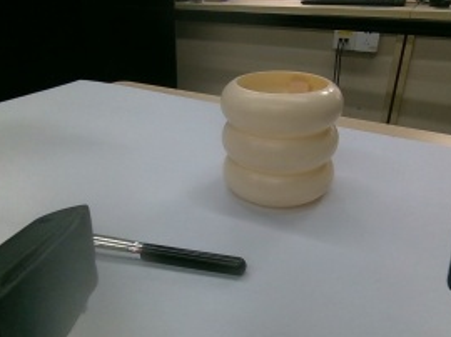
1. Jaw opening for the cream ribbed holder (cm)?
Close to 9.6 centimeters.
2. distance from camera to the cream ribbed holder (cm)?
The camera is 26.8 centimeters from the cream ribbed holder.
